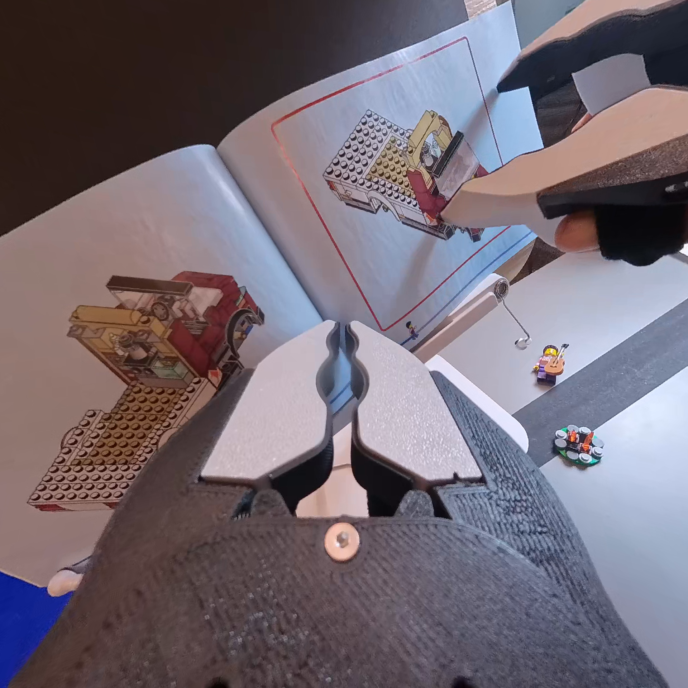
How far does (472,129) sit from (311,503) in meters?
0.318

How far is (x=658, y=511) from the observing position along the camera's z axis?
0.651 ft

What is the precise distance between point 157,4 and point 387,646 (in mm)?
193

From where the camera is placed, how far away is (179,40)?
109 millimetres

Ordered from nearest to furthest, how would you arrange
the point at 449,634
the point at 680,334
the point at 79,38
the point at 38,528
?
the point at 449,634
the point at 79,38
the point at 38,528
the point at 680,334

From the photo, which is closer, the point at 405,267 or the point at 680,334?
the point at 405,267

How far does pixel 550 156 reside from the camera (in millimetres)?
111

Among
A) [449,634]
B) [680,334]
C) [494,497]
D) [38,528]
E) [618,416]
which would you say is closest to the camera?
[449,634]

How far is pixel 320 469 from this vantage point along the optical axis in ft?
0.238

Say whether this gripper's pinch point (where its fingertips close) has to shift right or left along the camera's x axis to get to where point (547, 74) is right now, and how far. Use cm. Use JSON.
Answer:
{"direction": "right", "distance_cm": 10.1}

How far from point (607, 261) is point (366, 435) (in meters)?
0.464

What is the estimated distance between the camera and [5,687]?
0.711 feet

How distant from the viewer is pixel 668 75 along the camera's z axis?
0.120 meters

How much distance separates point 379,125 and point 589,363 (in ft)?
0.991

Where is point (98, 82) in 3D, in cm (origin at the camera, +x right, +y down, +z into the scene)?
(-9.0, -9.6, 10.6)

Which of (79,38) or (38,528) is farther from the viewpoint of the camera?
(38,528)

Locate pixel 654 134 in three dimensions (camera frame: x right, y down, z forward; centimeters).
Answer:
(9.6, -6.5, 9.0)

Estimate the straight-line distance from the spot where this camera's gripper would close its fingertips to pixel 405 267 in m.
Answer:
0.045

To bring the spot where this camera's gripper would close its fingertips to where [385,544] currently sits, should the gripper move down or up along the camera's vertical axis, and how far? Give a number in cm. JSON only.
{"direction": "down", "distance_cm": 4.3}

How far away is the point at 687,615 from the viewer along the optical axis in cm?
16.5

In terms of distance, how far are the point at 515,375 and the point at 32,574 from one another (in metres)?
0.375

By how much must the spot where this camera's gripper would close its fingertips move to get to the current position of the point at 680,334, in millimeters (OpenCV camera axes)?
(321, 0, 131)

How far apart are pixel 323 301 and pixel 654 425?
289mm

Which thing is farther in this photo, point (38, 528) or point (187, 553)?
point (38, 528)

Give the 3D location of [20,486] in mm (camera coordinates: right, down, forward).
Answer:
(-134, 59, 119)

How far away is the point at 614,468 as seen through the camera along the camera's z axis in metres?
0.223

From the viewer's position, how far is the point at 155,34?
0.107 m
